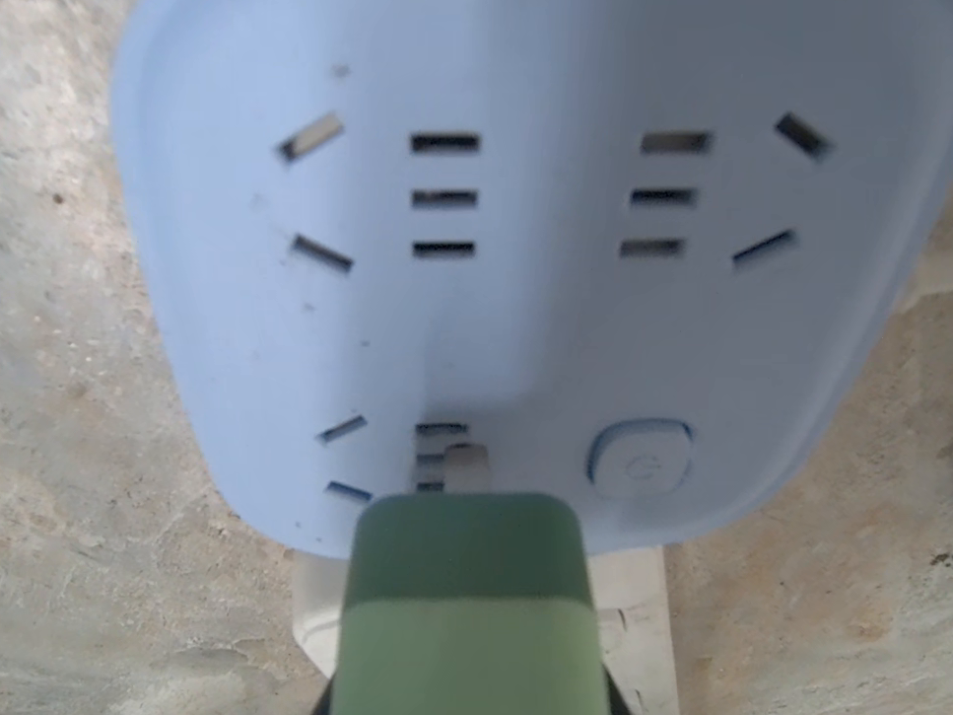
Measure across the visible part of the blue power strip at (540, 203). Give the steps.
Actual span: about 10.8 cm
Edge pixels: (126, 209), (943, 199)
Apparent span = sqrt((943 - 126)^2 + (209 - 199)^2) = 817 px
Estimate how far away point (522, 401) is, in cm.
10.2
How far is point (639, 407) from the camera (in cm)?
10.5
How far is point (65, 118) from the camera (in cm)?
9.8
